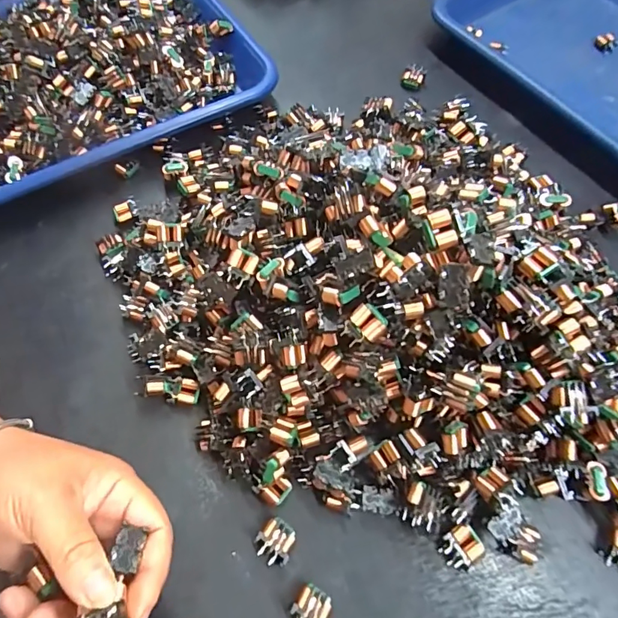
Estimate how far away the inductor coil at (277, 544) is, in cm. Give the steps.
Opposite edges: (287, 523), (260, 557)
True size ≈ 2.6 cm
Size in pixels = √((287 − 260)² + (557 − 523)²) = 43 px
Focal length ≈ 450 px
Depth = focal length × true size / size in pixels = 450 × 2.6 / 43 = 27.2 cm
